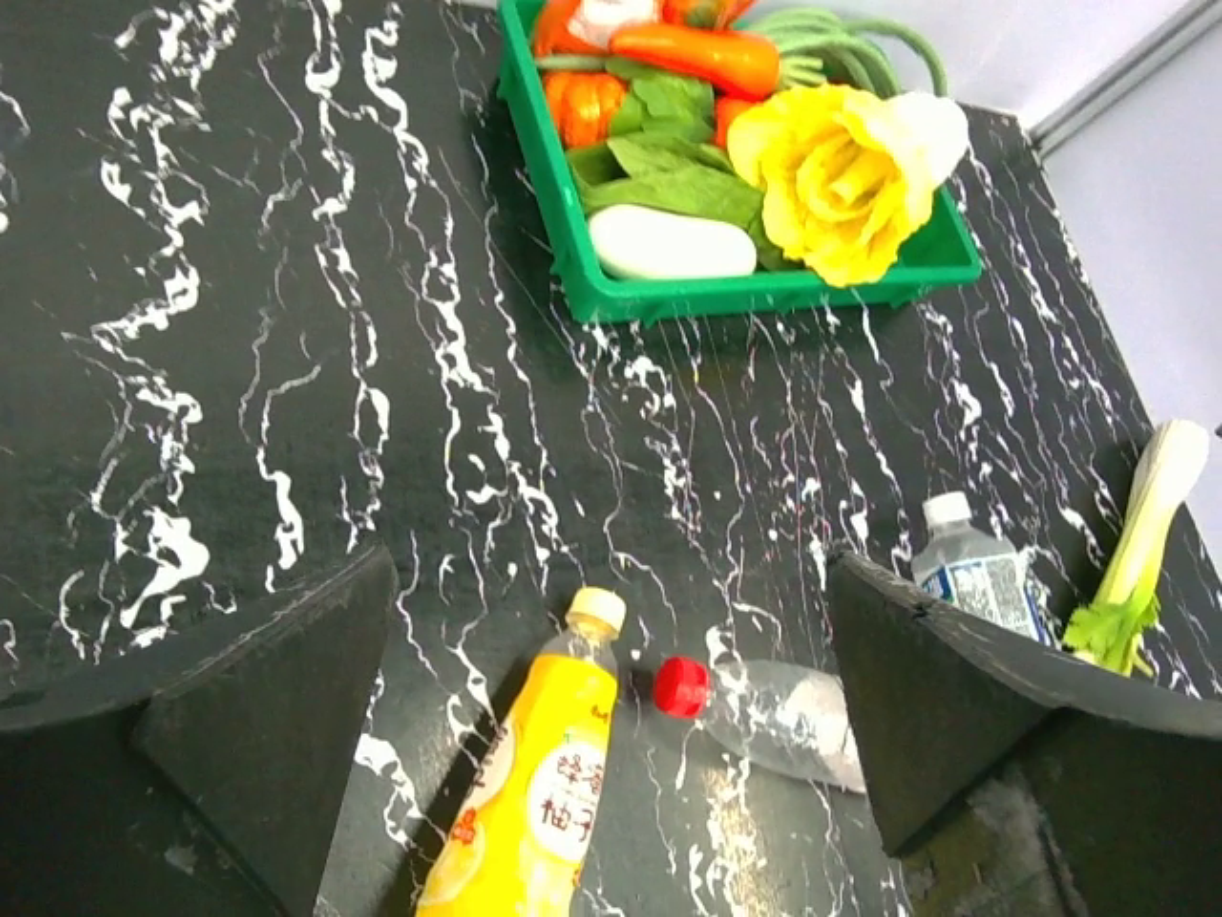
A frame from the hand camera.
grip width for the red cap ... 2.9 cm
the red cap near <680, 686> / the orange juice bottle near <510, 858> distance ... 12.6 cm
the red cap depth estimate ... 40.6 cm
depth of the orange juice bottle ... 32.6 cm
